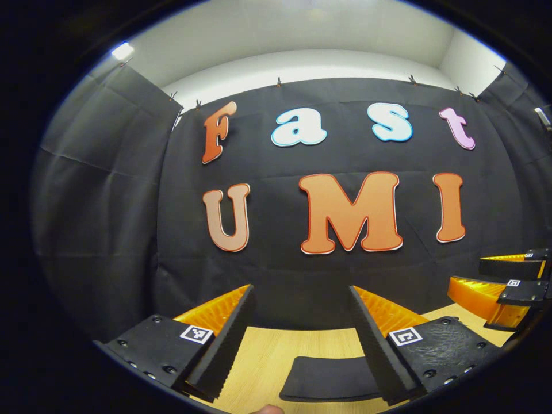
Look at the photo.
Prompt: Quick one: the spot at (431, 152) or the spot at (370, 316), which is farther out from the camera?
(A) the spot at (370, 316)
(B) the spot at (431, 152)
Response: (B)

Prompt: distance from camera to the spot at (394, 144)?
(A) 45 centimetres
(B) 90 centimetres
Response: (A)

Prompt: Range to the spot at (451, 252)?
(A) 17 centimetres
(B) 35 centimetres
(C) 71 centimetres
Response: (B)

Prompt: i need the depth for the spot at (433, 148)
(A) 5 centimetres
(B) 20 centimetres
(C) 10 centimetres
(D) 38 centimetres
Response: (D)

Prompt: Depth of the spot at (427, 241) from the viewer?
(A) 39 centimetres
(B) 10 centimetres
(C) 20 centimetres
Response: (A)

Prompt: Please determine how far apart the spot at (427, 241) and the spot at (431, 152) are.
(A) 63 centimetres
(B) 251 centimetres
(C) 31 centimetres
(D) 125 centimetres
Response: (C)

